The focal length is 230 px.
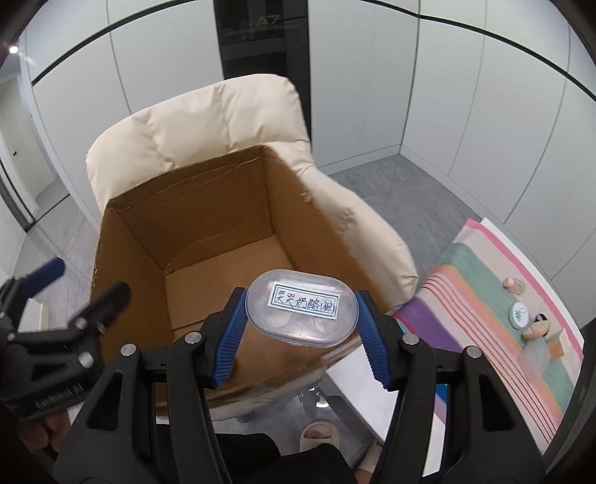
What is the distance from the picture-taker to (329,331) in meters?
0.108

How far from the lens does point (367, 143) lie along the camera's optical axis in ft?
4.158

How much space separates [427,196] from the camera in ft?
3.827

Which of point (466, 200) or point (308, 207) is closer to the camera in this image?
point (308, 207)

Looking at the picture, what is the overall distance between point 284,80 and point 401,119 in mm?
1149

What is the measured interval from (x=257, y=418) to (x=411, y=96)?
177.8 centimetres

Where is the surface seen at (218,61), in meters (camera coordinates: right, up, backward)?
(-0.289, 0.622, -0.611)

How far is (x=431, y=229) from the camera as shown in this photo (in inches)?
39.88

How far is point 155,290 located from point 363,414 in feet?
1.275

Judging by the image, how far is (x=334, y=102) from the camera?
0.970 metres

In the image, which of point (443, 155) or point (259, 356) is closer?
point (259, 356)

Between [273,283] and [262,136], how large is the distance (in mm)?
419

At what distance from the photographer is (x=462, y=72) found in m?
0.726

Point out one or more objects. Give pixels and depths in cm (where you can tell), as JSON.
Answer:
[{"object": "cardboard box", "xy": [130, 238], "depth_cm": 30.5}, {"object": "clear oval container", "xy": [301, 312]}]

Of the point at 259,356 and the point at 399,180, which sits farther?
the point at 399,180

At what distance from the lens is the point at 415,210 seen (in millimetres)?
1098

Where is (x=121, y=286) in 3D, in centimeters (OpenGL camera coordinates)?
(-12.1, -3.6, -12.0)

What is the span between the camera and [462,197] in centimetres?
112.3
